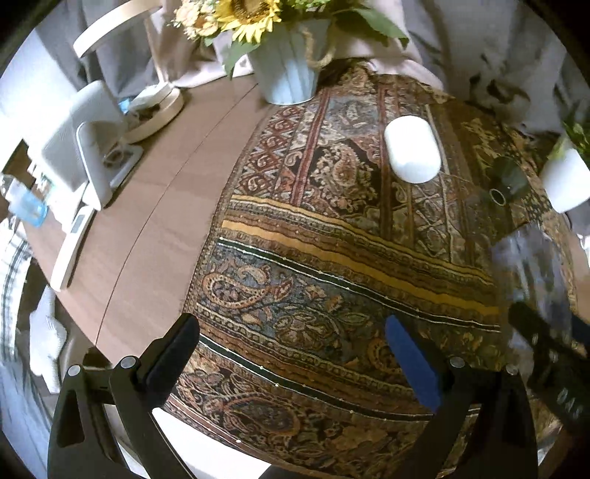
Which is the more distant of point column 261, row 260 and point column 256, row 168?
Point column 256, row 168, I'd say.
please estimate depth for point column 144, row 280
The camera is 228 millimetres from point column 144, row 280.
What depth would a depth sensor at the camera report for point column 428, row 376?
Somewhere near 62 millimetres.
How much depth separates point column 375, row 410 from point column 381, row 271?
Point column 381, row 271 is farther by 53 millimetres.
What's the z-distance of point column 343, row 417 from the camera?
Estimated at 158 millimetres.
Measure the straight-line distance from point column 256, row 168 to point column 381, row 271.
Somewhere around 193 millimetres.
